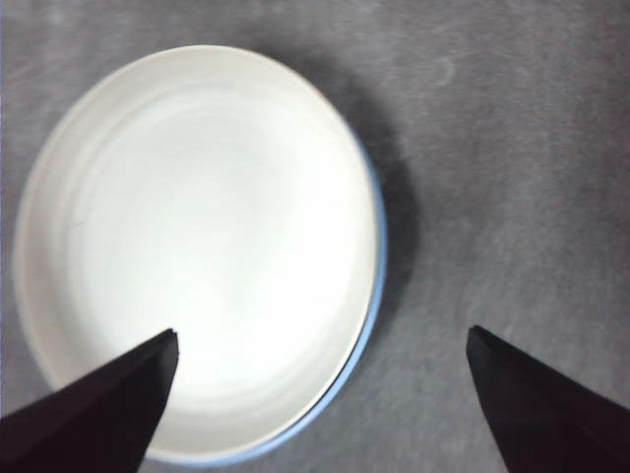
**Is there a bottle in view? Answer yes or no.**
no

**Let me know the depth of the white plate near (198, 245).**
It's about 253 mm away.

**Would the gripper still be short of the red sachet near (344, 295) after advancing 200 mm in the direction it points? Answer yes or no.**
This image doesn't seem to have a red sachet in it.

